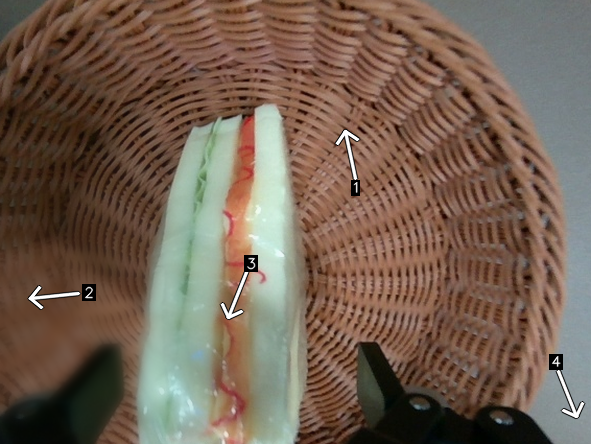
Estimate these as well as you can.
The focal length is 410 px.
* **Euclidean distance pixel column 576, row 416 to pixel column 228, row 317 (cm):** 25.0
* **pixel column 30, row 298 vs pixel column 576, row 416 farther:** pixel column 576, row 416
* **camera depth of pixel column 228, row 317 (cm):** 13.9
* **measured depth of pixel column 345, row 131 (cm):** 21.1
